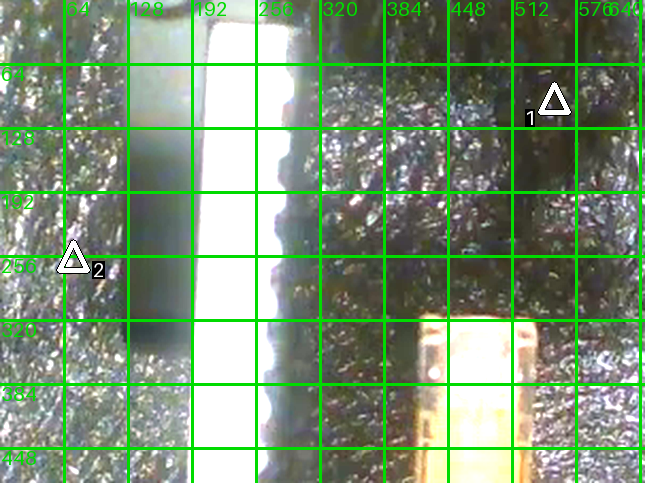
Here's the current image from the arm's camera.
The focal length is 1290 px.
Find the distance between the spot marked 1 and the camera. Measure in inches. 16.5
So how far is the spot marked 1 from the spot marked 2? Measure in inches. 6.4
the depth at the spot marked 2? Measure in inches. 17.0
